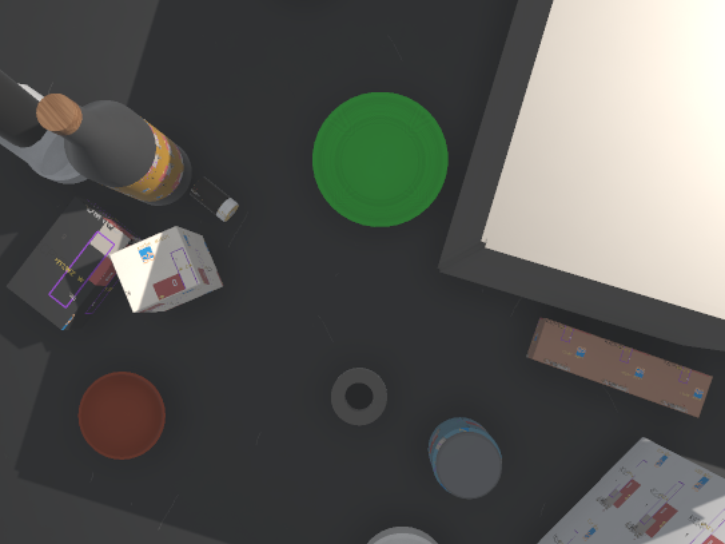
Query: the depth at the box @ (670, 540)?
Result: 69.2 centimeters
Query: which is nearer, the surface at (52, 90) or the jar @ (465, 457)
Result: the jar @ (465, 457)
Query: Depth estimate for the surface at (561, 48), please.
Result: 52.9 centimeters
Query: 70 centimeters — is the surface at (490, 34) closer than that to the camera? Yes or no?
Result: no
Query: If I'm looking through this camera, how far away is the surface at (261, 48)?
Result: 95.2 centimeters
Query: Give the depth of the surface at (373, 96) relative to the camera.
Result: 92.7 centimeters
